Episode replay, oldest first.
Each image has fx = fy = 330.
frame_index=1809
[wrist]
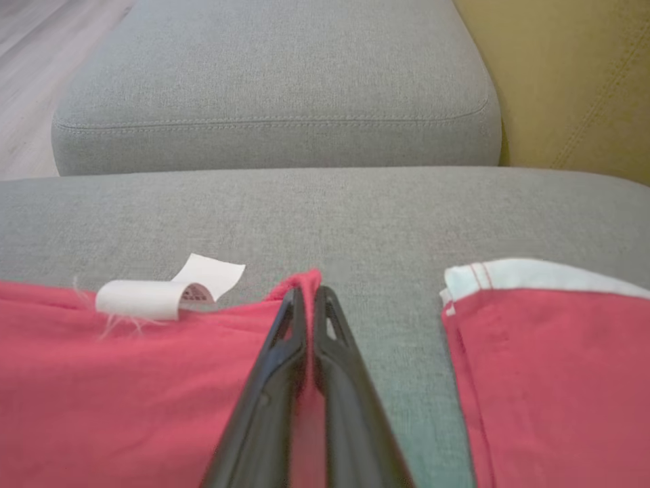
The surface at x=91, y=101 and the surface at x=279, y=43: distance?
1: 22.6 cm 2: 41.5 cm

1

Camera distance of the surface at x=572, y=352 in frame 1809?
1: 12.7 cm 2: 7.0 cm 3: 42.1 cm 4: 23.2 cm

1

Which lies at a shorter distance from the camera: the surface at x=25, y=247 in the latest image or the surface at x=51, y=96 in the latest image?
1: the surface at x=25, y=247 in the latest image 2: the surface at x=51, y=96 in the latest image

1

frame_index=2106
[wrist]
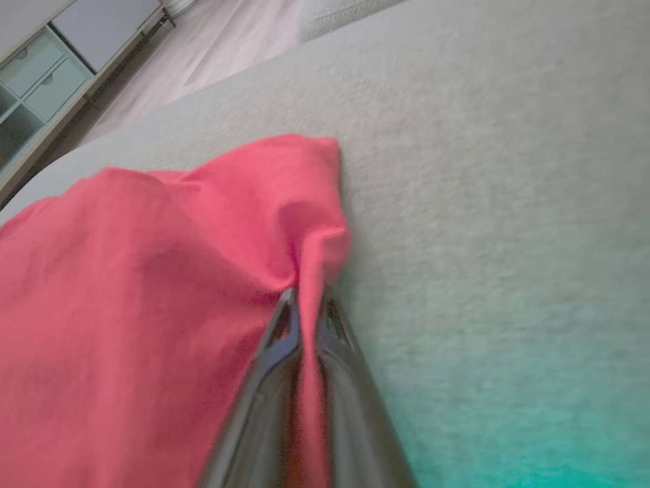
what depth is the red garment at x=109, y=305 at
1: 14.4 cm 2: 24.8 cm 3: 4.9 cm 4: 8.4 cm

4

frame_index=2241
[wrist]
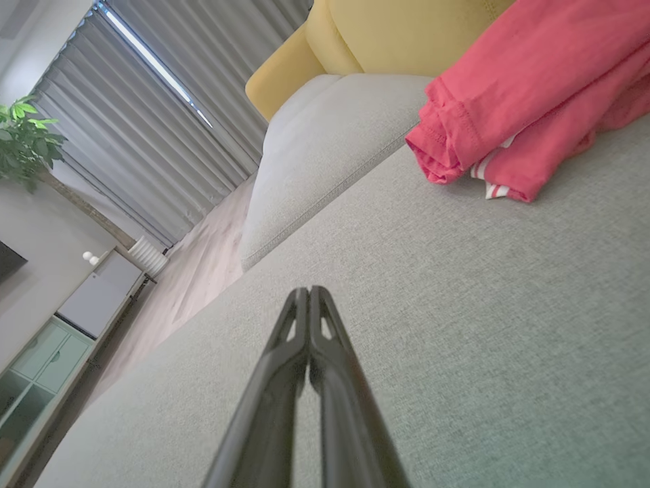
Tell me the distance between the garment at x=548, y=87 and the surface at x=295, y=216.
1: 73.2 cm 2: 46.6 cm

2

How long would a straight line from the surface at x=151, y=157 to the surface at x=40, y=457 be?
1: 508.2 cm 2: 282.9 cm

2

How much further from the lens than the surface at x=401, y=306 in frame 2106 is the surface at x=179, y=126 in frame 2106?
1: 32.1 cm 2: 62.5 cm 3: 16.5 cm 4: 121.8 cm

3

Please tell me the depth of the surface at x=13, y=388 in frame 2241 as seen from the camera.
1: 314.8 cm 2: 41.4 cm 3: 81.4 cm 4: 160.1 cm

4

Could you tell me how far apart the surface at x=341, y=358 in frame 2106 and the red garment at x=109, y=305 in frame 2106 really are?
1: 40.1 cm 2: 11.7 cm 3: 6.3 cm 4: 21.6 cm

3

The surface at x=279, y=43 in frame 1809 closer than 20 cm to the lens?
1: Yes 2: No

2

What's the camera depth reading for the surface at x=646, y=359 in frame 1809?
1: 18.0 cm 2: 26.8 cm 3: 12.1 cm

3

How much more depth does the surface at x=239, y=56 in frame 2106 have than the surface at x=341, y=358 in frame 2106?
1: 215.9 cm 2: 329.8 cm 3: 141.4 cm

3

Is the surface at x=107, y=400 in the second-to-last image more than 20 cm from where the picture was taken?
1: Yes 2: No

2

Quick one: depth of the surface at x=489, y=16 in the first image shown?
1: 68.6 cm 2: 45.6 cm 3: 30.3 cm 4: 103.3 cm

2

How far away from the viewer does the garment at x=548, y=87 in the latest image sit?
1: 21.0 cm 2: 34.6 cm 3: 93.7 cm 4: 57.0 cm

1

